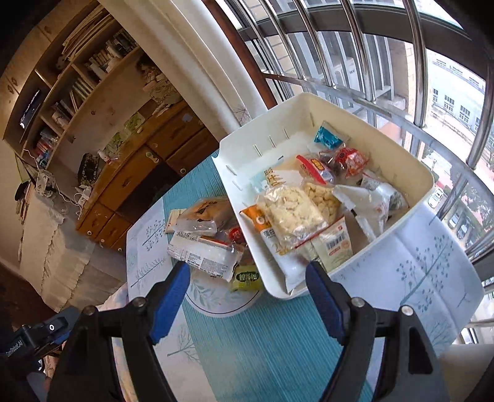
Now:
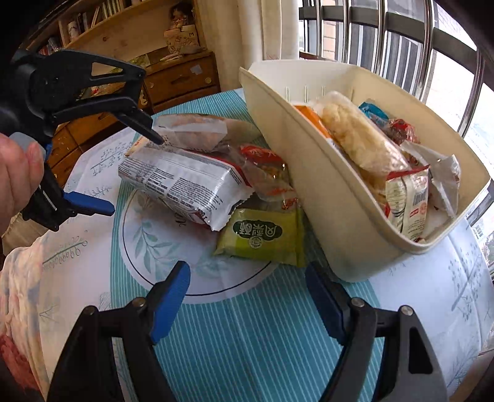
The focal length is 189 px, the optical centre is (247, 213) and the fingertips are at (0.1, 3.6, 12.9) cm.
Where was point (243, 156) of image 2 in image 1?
[230, 238]
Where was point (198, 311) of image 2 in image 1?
[230, 320]
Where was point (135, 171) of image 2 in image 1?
[178, 254]
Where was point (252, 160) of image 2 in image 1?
[235, 240]
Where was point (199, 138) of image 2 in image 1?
[205, 230]
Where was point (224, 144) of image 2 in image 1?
[220, 229]
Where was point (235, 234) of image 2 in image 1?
[238, 281]
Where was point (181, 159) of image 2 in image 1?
[200, 245]
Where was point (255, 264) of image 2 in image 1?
[252, 292]
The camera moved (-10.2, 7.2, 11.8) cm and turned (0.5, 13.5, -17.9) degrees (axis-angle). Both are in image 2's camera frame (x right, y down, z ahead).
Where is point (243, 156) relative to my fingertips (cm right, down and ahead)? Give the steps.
Same point in image 1: (230, 238)
Lens distortion: small
Corrected for the turn = (230, 238) rotated by (-0.5, -13.5, 17.9) degrees = (176, 227)
Parallax in y = 227 - 156 = 71 px
Pixels from centre = 227 - 213 = 14 px
Depth = (focal length * move down - pixels from centre * move ahead) / parallax = (189 * 7.2 - 14 * 11.8) / 71 = (1360.8 - 165.2) / 71 = 1195.6 / 71 = 16.8 cm
Right of the camera: about -0.4 cm
Down from the camera: about -5.3 cm
From the fingertips = (right, down, depth) - fingertips = (-0.4, -5.3, 16.8) - (0.1, 3.6, 12.9) = (-0.5, -8.9, 3.9) cm
Between the fingers? no
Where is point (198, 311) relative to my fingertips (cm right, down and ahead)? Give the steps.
Same point in image 1: (230, 320)
Lens distortion: too large to triangulate
Depth: about 13.1 cm
Right of the camera: about -3.9 cm
Down from the camera: about 7.7 cm
From the fingertips = (right, down, depth) - fingertips = (-3.9, 7.7, 13.1) - (0.1, 3.6, 12.9) = (-4.0, 4.1, 0.2) cm
Between the fingers? no
